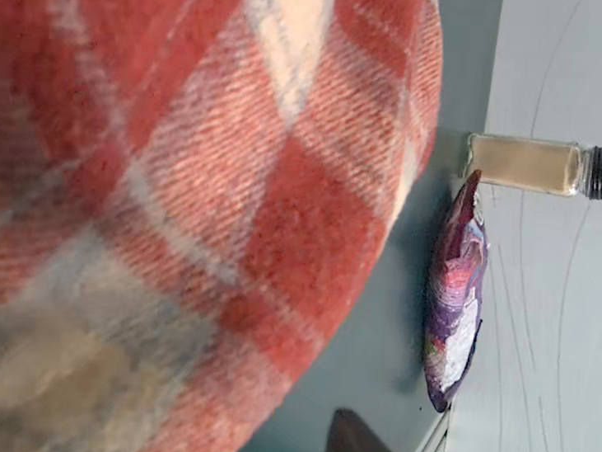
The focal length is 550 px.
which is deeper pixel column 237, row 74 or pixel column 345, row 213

pixel column 345, row 213

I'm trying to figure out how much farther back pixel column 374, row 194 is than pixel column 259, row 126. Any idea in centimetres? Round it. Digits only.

4

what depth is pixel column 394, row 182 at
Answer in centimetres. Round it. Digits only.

17

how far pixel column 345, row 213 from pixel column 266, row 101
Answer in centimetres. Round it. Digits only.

4

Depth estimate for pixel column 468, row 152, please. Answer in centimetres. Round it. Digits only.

59

